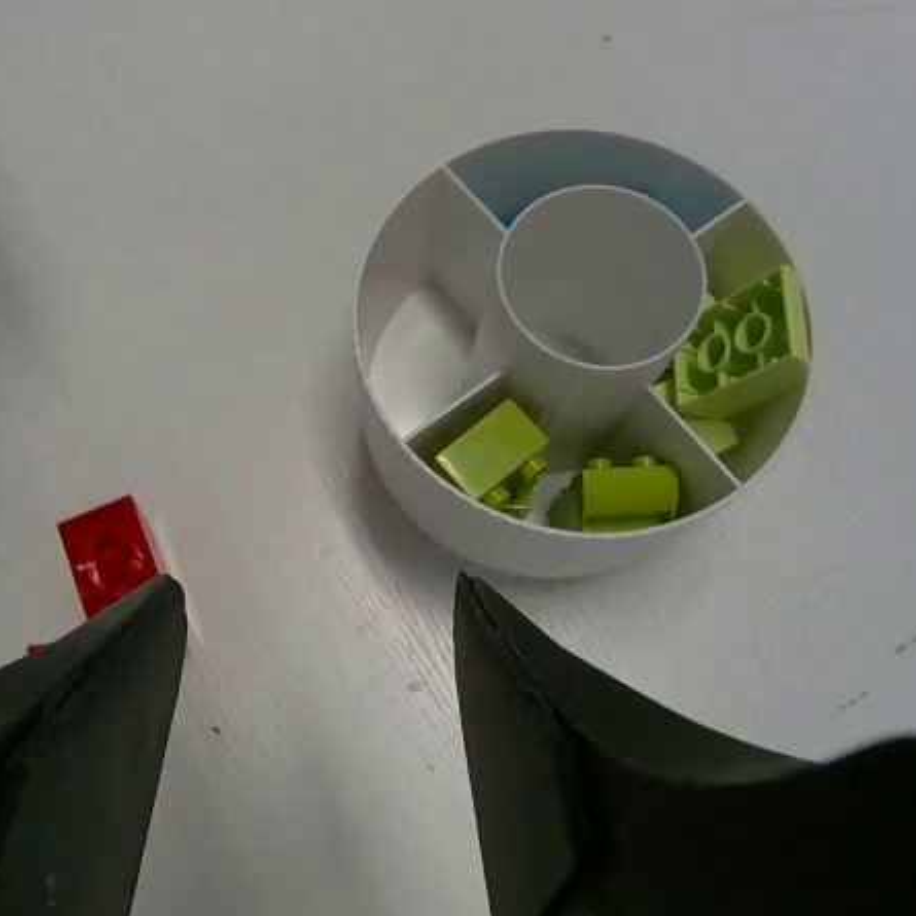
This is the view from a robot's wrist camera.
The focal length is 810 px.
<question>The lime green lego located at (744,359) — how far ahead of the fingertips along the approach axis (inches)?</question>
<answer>4.7 inches.</answer>
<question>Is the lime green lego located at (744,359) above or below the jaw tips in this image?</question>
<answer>Above.</answer>
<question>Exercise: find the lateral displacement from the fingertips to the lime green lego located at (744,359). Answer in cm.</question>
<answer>13.2 centimeters to the right.</answer>
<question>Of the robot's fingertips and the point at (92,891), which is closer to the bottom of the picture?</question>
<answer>The point at (92,891).</answer>
